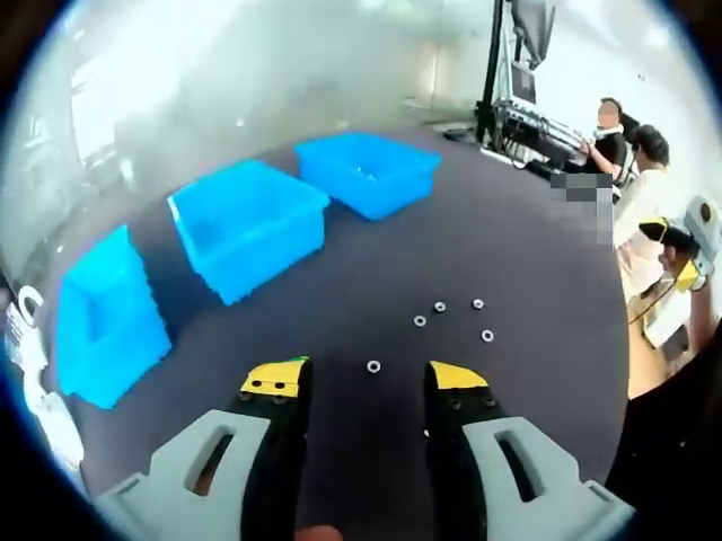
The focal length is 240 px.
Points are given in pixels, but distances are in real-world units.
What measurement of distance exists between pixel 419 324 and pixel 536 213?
0.290 metres

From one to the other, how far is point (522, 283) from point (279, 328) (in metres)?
0.217

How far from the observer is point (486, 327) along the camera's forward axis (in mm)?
162

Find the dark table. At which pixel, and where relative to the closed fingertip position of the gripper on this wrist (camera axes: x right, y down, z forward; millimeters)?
[530, 259], offset (183, -51, 97)

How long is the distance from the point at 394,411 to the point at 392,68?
0.819 meters

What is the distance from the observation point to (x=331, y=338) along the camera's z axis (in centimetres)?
15.3

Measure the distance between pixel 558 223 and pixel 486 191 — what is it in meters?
0.136

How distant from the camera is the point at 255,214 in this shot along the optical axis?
25.5 cm

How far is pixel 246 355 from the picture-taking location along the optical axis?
0.449ft

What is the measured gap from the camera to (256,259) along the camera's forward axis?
0.166m

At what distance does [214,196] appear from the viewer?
9.26 inches

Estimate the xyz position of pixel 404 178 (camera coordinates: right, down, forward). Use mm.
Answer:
(39, -88, 247)

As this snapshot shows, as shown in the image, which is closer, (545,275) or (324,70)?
(545,275)

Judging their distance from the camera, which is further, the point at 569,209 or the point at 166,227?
the point at 569,209

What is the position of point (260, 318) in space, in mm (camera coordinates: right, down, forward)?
(-79, 43, 159)

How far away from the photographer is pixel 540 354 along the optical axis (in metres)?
0.142

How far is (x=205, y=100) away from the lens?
292 mm

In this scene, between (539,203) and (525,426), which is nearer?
(525,426)
